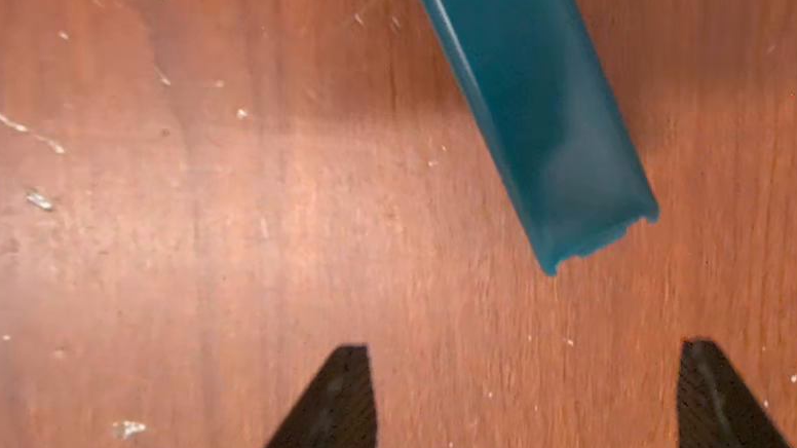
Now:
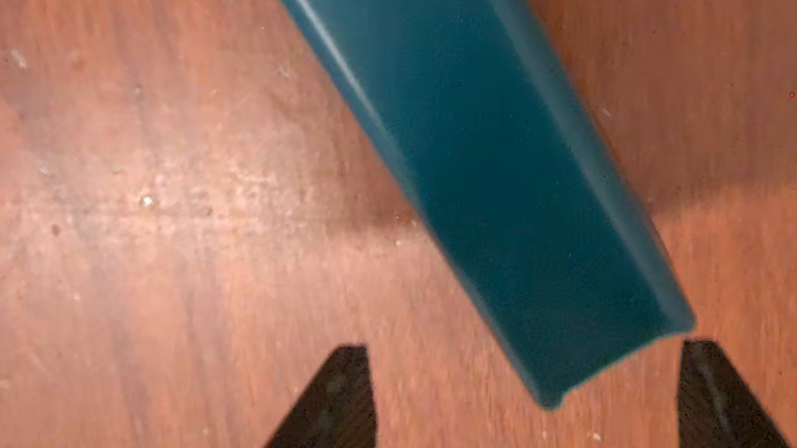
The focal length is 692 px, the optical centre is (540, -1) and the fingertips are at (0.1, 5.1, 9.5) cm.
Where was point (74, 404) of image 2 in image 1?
[155, 283]
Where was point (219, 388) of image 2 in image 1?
[273, 278]
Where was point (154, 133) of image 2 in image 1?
[254, 59]
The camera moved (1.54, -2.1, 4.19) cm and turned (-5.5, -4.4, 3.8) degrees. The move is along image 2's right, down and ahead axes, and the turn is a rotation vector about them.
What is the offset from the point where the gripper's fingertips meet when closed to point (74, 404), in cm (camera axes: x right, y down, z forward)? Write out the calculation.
Match in image 1: (155, 283)
Lens distortion: small
Corrected for the turn = (155, 283) rotated by (5.5, 4.4, -3.8) degrees = (249, 221)
Disparity in y = 221 - 404 = -183 px
Pixels from centre = 221 - (-1) = 222 px
Depth = (focal length * move down - pixels from centre * move ahead) / disparity = (692 * (-2.1) - 222 * 4.19) / (-183) = (-1453.2 - 930.18) / (-183) = -2383.38 / (-183) = 13.0 cm
Right of the camera ~ -8.8 cm
Down from the camera ~ 7.1 cm
From the fingertips = (right, down, depth) - fingertips = (-8.8, 7.1, 13.0) - (0.1, 5.1, 9.5) = (-8.9, 2.0, 3.5) cm
Between the fingers? no
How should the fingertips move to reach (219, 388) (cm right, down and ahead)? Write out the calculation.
Match in image 1: (273, 278)
Lens distortion: small
Corrected for the turn = (273, 278) rotated by (5.5, 4.4, -3.8) degrees = (356, 212)
Disparity in y = 212 - 388 = -176 px
Pixels from centre = 212 - (-1) = 213 px
Depth = (focal length * move down - pixels from centre * move ahead) / disparity = (692 * (-2.1) - 213 * 4.19) / (-176) = (-1453.2 - 892.47) / (-176) = -2345.67 / (-176) = 13.3 cm
Right of the camera ~ -6.2 cm
Down from the camera ~ 7.0 cm
From the fingertips = (right, down, depth) - fingertips = (-6.2, 7.0, 13.3) - (0.1, 5.1, 9.5) = (-6.3, 1.9, 3.8) cm
Between the fingers? no
